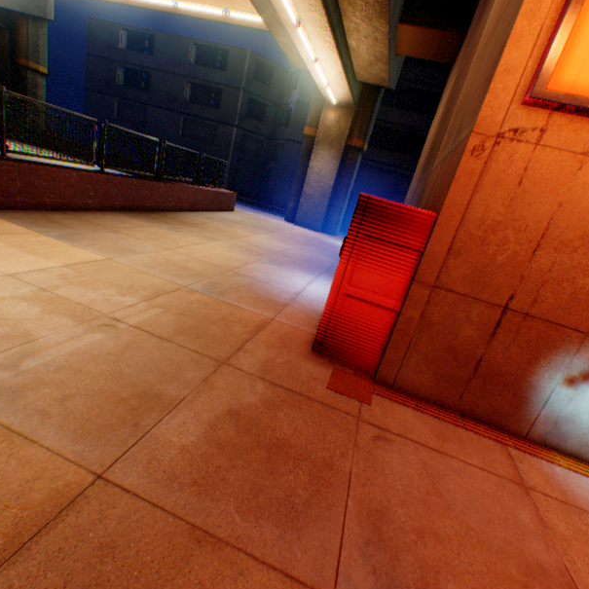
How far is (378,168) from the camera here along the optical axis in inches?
1013

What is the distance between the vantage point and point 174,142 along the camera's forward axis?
29.9 metres

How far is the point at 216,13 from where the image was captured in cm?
1248

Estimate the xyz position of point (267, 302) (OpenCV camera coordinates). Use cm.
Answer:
(-46, 13, 528)

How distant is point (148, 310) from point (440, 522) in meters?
3.66

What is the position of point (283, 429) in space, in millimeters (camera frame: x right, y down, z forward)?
(-88, 1139, 2634)

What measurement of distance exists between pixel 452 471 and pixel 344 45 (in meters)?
12.3

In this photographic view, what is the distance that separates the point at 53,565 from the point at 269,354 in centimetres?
244

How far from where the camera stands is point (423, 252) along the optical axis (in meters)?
3.23

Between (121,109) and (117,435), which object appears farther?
(121,109)

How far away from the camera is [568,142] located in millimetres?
2679

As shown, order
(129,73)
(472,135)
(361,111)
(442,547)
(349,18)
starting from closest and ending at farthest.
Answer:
(442,547) → (472,135) → (349,18) → (361,111) → (129,73)

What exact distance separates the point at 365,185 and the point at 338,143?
1165cm

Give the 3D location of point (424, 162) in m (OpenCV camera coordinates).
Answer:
(3.54, -3.59, 8.35)

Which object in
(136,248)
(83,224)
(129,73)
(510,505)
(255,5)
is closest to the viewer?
(510,505)

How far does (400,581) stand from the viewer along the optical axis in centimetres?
177

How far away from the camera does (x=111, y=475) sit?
1925mm

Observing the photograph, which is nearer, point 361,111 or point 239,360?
point 239,360

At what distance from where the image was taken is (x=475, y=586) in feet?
6.04

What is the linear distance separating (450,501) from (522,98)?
11.2ft

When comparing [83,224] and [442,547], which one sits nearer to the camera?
[442,547]

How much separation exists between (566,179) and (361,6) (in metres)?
8.68

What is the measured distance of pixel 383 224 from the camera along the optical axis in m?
3.43
